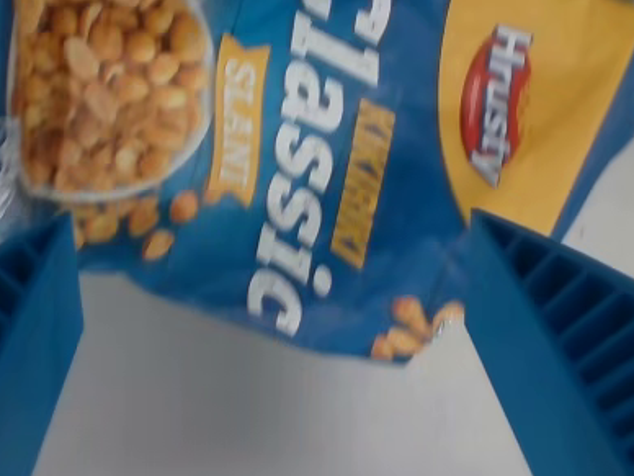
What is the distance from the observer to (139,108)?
314 millimetres

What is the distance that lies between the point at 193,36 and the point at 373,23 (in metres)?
0.055

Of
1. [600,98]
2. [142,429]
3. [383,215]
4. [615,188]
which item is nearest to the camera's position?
[600,98]

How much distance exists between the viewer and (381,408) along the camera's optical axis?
37.6cm

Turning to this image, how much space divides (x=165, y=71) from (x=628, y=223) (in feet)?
0.552

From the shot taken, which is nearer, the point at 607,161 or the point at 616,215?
the point at 607,161

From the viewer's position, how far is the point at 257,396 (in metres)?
0.371

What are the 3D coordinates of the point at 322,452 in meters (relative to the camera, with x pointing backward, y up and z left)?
(-0.382, -0.083, -0.002)

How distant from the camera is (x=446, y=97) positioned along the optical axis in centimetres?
30.4

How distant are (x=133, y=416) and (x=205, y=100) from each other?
13.1 cm

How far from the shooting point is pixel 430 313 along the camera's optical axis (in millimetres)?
324

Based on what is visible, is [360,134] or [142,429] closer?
[360,134]

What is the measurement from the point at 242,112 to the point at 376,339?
8.8 cm

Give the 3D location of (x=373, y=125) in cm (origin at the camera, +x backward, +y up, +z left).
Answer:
(-31.1, 3.6, -1.8)

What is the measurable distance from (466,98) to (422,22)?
0.027 meters

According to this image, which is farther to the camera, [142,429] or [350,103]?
[142,429]

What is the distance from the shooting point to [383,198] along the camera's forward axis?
1.040ft

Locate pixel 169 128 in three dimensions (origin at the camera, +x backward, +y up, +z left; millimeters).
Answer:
(-318, 36, 48)

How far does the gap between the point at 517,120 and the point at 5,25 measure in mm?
152

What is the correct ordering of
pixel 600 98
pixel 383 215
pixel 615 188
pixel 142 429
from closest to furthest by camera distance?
1. pixel 600 98
2. pixel 383 215
3. pixel 615 188
4. pixel 142 429

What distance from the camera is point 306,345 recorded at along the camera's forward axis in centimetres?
33.8

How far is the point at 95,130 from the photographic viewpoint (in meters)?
0.319

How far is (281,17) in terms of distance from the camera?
11.74 inches
